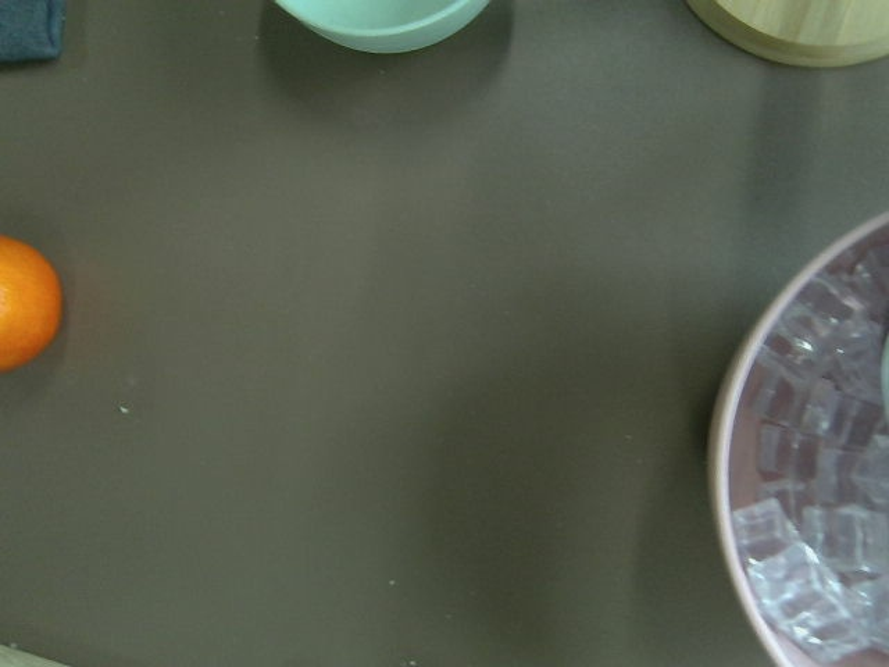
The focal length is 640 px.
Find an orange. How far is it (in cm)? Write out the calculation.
Pixel: (29, 278)
Opposite edges: (31, 246), (31, 359)
Span in pixels = 359 − 246 = 113 px
Physical span ≈ 5.9 cm
Depth = focal length × physical span / span in pixels = 640 × 5.9 / 113 = 33.4 cm
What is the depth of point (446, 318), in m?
0.32
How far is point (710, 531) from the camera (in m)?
0.30
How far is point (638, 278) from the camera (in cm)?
31.2
